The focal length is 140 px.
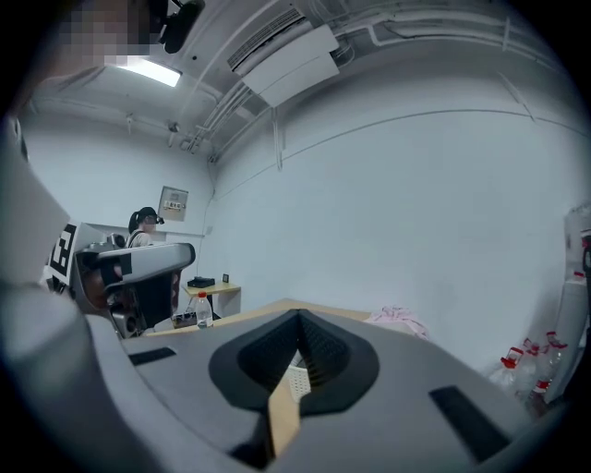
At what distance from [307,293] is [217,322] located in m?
0.699

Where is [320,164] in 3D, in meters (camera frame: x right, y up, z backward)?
(0.198, 0.636, -1.126)

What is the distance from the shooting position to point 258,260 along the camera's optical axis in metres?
1.476

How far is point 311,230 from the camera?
113.4cm

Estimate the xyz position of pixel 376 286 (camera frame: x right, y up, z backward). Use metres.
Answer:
(0.513, -0.321, -0.823)

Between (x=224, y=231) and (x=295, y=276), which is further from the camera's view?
(x=224, y=231)

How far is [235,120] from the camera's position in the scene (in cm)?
172.9

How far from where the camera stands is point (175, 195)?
1849 mm

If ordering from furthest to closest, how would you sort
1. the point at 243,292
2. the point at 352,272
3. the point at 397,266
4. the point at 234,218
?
the point at 234,218, the point at 243,292, the point at 352,272, the point at 397,266

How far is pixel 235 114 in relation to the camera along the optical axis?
1.607 m

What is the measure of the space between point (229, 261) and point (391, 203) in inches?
76.99

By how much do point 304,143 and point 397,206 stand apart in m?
1.054

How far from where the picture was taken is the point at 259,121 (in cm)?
166.0

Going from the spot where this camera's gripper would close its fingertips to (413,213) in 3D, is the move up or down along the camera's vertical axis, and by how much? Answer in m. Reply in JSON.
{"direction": "up", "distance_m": 0.205}

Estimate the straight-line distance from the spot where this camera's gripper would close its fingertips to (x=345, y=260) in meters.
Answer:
0.923

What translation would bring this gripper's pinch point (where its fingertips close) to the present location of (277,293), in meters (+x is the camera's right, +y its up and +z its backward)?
(-0.192, -0.480, -1.181)

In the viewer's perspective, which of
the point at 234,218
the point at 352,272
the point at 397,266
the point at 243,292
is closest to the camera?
the point at 397,266

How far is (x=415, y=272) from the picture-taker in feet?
2.287

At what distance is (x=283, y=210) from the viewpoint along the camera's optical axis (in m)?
1.321

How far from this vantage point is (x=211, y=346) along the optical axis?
61 mm

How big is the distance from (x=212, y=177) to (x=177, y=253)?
294.7 cm

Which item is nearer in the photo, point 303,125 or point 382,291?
point 382,291

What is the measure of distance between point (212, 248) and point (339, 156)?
229.0 centimetres

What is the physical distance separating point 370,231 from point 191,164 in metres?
2.986

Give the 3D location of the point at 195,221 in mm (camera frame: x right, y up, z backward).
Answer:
(-1791, 292, -2109)

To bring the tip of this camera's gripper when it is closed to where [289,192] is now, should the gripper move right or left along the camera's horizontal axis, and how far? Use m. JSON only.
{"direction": "left", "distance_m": 0.076}

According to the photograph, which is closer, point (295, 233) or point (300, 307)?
point (300, 307)
